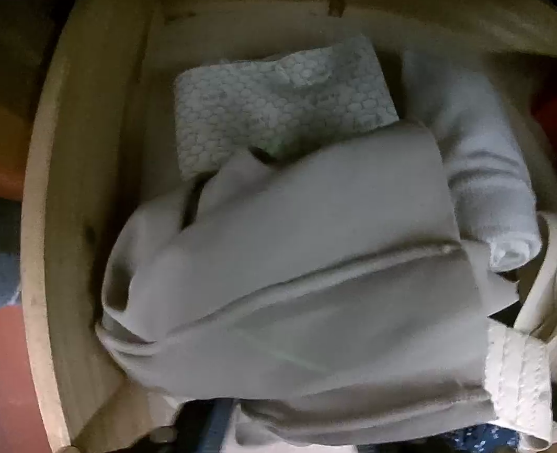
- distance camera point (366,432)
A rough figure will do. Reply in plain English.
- Point (366,432) is at a depth of 7 cm.
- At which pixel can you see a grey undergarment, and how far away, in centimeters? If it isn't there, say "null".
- (303,261), 8 cm
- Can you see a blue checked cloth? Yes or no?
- no
